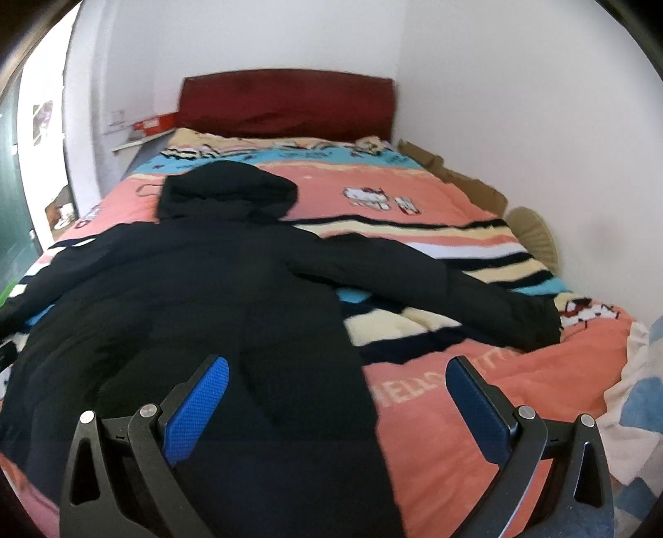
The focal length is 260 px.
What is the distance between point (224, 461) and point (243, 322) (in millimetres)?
176

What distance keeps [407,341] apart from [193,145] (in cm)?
159.4

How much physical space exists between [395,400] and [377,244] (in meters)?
0.246

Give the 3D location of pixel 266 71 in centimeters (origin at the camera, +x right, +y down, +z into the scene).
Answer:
(-43.0, -129.5, 126.5)

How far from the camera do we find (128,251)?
378 mm

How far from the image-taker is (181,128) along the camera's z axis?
1315mm

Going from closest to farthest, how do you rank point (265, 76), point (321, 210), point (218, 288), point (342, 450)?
point (342, 450), point (218, 288), point (321, 210), point (265, 76)

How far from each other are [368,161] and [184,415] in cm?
127.9

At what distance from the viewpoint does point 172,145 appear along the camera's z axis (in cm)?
123.8

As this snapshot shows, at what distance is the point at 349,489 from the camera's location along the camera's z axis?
0.130 m

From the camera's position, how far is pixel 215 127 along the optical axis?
1373 millimetres

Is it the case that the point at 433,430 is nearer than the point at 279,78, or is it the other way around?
the point at 433,430

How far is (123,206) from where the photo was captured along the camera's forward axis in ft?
2.039

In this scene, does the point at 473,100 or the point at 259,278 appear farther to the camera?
the point at 473,100

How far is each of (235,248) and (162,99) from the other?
1828 millimetres

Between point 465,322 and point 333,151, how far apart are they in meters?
1.208

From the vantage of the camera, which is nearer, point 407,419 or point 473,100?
point 407,419

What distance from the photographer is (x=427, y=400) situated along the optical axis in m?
0.218

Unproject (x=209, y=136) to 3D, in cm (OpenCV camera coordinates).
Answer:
(-78.3, -85.9, 135.1)

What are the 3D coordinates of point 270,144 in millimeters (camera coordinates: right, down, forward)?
(-368, -746, 1376)

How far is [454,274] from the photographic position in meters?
0.386

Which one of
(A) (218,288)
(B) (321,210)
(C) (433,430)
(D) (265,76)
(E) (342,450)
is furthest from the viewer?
(D) (265,76)

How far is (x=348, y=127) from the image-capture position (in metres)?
1.534
